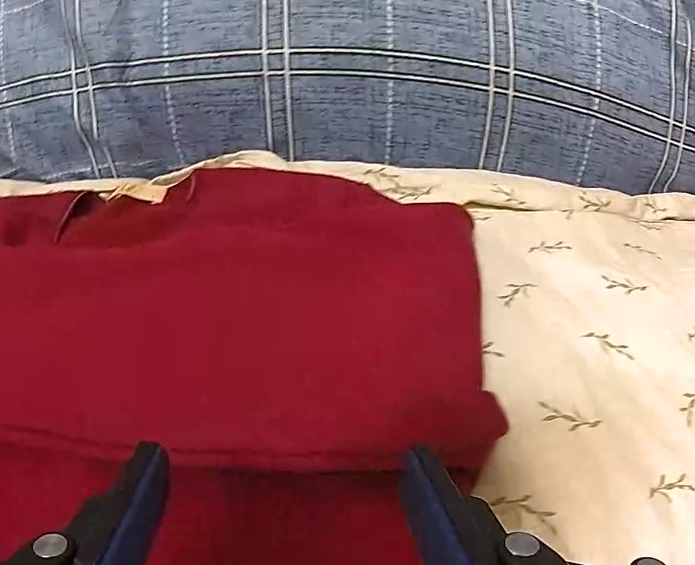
range offset point <190, 295> behind point <147, 355> ... 2.7 centimeters
range offset point <242, 23> behind point <423, 488> ... 19.8 centimeters
range offset point <670, 153> behind point <302, 481> ... 16.6 centimeters
depth reading for point <206, 19> ... 29.0 centimeters
